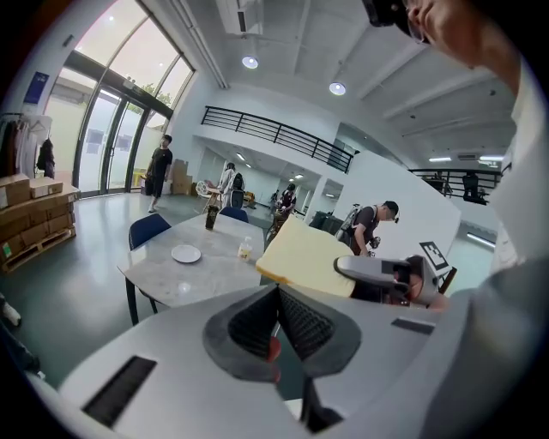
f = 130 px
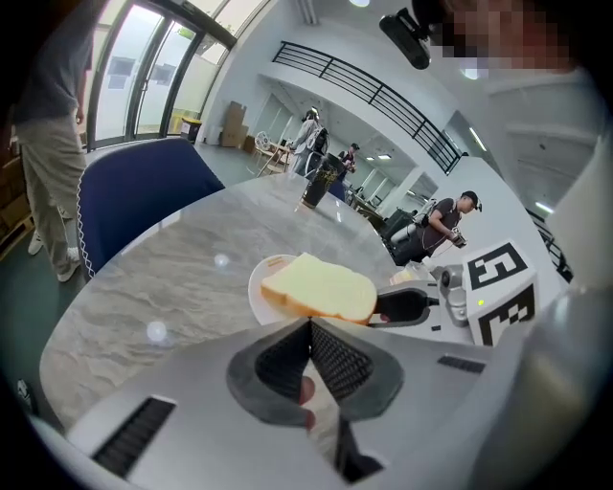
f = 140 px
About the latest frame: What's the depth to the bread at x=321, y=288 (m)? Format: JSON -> {"answer_m": 0.16}
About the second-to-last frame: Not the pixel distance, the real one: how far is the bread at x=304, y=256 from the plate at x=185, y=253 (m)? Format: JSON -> {"answer_m": 0.66}
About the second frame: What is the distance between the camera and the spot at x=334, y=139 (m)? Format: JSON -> {"answer_m": 4.85}
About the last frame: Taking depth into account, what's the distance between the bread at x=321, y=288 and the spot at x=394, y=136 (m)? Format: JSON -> {"answer_m": 4.49}
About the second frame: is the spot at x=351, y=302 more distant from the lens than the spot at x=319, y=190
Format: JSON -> {"answer": false}
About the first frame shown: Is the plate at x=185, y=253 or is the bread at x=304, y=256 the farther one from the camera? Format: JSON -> {"answer": "plate"}
